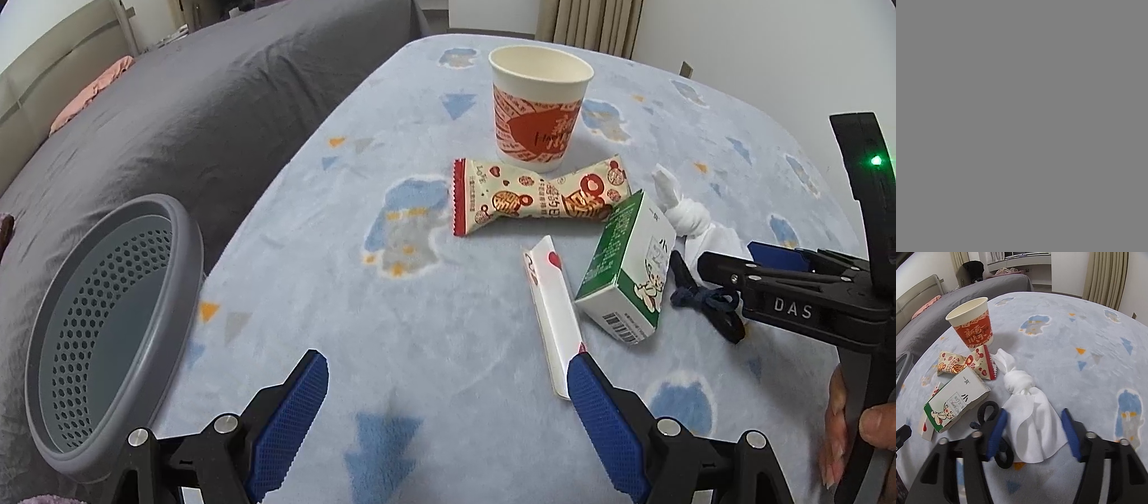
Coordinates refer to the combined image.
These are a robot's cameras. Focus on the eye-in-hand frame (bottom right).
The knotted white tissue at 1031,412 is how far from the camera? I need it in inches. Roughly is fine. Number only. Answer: 4
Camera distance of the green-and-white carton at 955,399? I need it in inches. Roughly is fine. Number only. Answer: 4
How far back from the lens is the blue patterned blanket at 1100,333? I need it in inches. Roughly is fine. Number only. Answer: 7
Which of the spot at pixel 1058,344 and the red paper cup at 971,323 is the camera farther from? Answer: spot at pixel 1058,344
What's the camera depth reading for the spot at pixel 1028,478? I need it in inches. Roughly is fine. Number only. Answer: 3
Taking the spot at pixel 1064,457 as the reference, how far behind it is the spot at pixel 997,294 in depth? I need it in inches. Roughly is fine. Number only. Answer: 23
